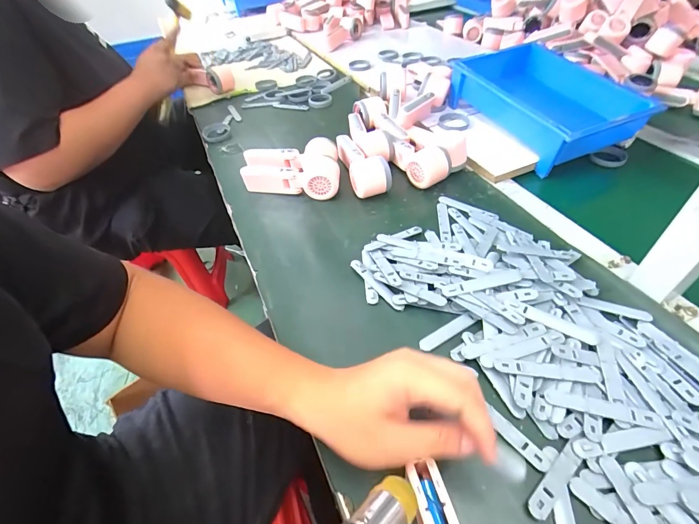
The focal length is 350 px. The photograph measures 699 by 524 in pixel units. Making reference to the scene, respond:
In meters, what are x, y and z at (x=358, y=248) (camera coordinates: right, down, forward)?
(0.012, -0.019, 0.501)

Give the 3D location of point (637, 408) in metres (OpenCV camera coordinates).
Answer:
(0.262, 0.133, 0.319)

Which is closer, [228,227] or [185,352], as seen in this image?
[185,352]

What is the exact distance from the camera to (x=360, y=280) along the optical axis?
0.458m

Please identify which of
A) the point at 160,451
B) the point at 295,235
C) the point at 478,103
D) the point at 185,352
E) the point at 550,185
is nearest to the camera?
the point at 185,352

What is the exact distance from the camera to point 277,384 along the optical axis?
0.286m

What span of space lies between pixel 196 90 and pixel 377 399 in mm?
1028

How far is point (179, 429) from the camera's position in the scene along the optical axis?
1.366ft

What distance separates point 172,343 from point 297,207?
0.325 meters

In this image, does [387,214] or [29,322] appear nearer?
[29,322]

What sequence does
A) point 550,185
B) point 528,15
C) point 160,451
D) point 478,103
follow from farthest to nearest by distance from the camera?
1. point 528,15
2. point 478,103
3. point 550,185
4. point 160,451

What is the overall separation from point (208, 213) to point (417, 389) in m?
0.916

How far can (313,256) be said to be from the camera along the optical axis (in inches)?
19.75

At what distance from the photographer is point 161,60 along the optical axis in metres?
0.815

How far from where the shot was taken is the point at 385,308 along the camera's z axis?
1.404ft

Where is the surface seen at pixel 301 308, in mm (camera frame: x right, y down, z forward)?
(-60, 59, 441)

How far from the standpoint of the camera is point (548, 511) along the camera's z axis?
0.904 ft

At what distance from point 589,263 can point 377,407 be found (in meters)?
0.365

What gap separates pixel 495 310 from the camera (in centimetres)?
39.3

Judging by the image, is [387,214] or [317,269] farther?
[387,214]

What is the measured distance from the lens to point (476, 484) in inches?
11.68

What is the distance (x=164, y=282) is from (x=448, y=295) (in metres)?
0.309

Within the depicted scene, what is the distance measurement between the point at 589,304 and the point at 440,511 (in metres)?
0.288
